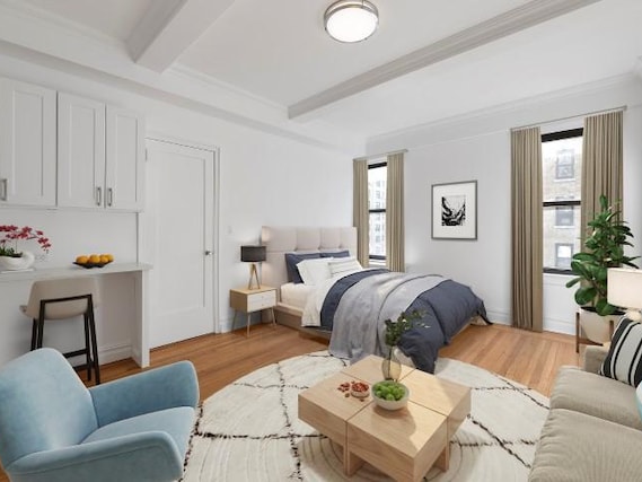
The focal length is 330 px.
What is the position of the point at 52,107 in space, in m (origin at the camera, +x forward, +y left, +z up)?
(2.74, 2.19, 1.09)

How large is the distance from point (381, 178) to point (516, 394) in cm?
413

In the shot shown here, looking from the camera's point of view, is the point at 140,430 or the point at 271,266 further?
the point at 271,266

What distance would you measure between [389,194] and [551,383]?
352 cm

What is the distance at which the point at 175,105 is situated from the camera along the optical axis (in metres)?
3.67

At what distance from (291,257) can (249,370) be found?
183cm

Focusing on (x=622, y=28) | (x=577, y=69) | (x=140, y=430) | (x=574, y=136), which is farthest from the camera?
(x=574, y=136)

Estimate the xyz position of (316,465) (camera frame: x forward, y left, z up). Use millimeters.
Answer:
(1794, 22, -1237)

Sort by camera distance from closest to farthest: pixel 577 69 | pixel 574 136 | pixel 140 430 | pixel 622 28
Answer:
1. pixel 140 430
2. pixel 622 28
3. pixel 577 69
4. pixel 574 136

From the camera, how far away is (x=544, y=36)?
95.5 inches

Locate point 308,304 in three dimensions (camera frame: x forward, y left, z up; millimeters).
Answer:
(3761, 138, -728)

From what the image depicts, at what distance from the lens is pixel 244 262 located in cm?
426

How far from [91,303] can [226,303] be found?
161 centimetres

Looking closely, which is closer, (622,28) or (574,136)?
(622,28)

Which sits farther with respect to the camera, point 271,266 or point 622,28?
point 271,266

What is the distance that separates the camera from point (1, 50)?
2644 millimetres

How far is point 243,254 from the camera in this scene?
4.05 meters

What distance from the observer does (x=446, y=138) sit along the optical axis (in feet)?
15.7

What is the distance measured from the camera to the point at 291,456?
1.87m

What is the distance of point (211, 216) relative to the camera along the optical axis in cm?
402

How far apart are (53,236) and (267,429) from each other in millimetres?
2511

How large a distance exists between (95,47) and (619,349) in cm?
439

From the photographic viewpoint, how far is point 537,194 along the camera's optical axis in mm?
3927
